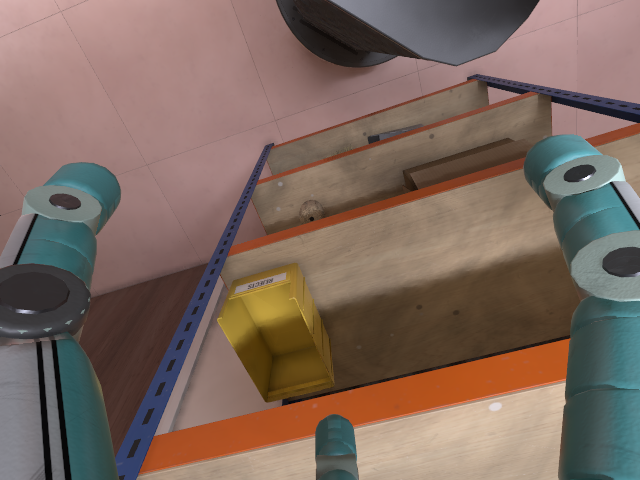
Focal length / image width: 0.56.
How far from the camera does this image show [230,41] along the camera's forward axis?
139.1 centimetres

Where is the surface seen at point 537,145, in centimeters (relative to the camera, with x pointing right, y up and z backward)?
(6.5, 2.8, -11.0)

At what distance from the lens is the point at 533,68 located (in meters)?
1.451

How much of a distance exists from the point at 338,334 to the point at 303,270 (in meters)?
0.189

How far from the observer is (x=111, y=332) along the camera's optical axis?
1548 mm

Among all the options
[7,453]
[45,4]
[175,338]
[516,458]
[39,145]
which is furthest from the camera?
[39,145]

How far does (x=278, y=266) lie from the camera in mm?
749

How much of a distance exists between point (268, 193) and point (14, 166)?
1.279m

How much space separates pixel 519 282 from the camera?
0.777 m

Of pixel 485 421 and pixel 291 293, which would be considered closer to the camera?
pixel 485 421

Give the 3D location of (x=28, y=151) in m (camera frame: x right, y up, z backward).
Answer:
(-1.245, 0.378, -1.574)

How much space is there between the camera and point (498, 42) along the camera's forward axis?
40.9cm

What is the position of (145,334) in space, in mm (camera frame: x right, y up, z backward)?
(-686, -371, -1449)

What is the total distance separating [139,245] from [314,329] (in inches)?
55.14

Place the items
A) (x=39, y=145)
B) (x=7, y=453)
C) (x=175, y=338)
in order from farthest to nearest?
(x=39, y=145)
(x=175, y=338)
(x=7, y=453)

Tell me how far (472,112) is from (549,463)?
917 millimetres

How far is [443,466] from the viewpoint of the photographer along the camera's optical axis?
362 mm

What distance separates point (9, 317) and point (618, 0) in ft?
6.357

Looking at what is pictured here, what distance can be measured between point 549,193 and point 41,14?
1835 mm

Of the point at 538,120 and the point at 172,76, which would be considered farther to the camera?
the point at 172,76

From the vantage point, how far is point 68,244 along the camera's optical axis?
8.1 cm

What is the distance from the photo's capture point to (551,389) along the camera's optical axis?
1.025 ft

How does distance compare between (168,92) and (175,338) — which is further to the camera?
(168,92)
